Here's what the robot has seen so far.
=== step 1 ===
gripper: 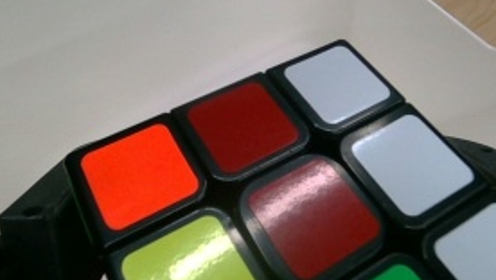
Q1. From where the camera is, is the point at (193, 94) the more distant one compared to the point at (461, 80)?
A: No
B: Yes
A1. B

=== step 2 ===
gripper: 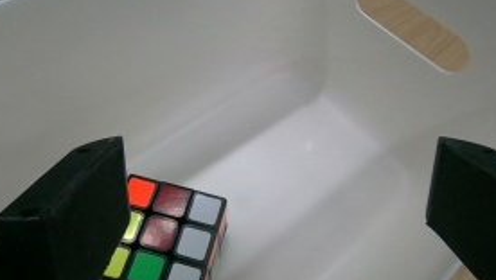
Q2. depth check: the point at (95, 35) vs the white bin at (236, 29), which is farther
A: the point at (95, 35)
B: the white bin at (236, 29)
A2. B

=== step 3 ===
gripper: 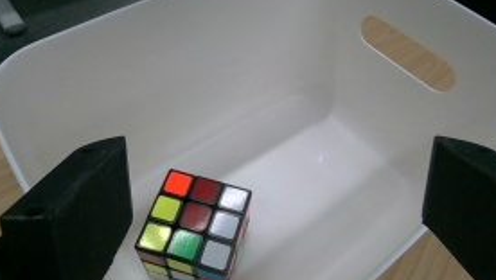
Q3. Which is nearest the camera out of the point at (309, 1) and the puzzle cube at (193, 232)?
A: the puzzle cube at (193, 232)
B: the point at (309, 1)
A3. A

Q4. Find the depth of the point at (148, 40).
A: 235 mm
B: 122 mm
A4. A

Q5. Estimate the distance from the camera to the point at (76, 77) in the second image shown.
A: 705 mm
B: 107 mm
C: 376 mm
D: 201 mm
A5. D

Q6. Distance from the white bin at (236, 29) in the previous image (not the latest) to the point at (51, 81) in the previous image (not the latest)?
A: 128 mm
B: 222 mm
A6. A

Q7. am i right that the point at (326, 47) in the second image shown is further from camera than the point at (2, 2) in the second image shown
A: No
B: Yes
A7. B

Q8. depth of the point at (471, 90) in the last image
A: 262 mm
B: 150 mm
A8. A

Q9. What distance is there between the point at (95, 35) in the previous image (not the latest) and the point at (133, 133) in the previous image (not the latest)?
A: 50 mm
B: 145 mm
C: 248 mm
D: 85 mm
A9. D

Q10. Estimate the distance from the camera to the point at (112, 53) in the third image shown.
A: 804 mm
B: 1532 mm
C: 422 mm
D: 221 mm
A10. D

